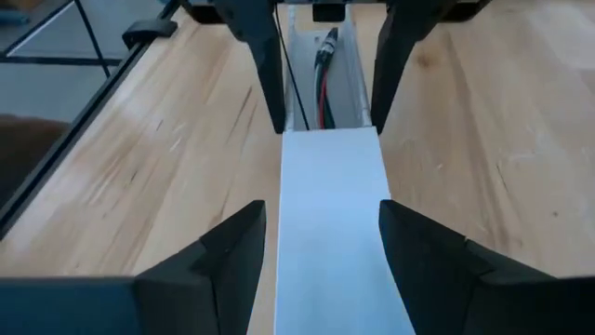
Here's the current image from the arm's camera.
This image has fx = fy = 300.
Please tell me the depth of the point at <561, 229> as seen from the camera. No need to be exact.
=> 0.17 meters.
The point at <491, 203> is how far from the camera? No need to be exact.
=> 0.19 meters.
If I drew a straight line from the point at <73, 25> to the point at <561, 229>, how long would it be? No need to be exact.
=> 2.43 meters.
Which sits in front relative to the camera, the point at <125, 73> or the point at <73, 25>?
=> The point at <125, 73>.
closer one? the point at <144, 127> / the point at <67, 207>
=> The point at <67, 207>.
What distance separates the point at <67, 207> from the point at <144, 127>? No need to be exact.
=> 0.08 meters.
What's the distance to the point at <294, 152> from the camera position? No need to be exact.
=> 0.15 meters.
